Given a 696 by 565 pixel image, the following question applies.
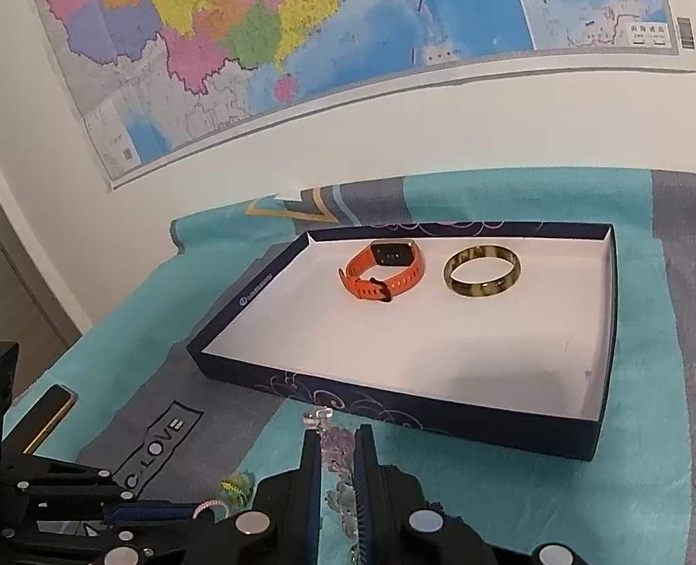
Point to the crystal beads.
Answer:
(336, 454)

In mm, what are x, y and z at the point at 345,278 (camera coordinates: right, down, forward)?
(-2, -3, 356)

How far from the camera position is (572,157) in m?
0.35

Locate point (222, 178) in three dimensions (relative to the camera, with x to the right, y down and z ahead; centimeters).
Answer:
(-18.6, -15.9, 60.0)

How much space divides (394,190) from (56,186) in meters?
0.94

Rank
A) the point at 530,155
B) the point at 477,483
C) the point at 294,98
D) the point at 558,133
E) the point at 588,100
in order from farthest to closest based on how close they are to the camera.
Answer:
the point at 294,98 → the point at 530,155 → the point at 558,133 → the point at 588,100 → the point at 477,483

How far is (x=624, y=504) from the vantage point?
0.14 m

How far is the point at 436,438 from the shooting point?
214mm

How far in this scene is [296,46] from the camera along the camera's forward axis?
0.42 meters

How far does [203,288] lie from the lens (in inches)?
19.50

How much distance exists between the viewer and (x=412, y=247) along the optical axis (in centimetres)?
35.5

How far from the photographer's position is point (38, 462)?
0.18 metres

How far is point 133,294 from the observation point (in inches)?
22.45

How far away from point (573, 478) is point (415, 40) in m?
0.38

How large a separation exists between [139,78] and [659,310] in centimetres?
70.7

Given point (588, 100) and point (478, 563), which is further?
point (588, 100)

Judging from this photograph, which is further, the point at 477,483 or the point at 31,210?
the point at 31,210

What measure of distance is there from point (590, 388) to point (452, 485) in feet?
0.31
